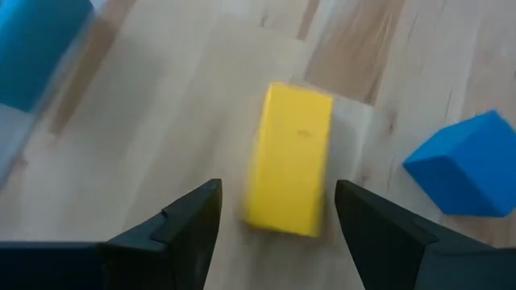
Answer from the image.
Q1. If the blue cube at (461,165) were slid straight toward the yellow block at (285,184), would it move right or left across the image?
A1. Left.

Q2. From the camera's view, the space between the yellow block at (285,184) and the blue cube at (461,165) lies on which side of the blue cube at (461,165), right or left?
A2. Left.

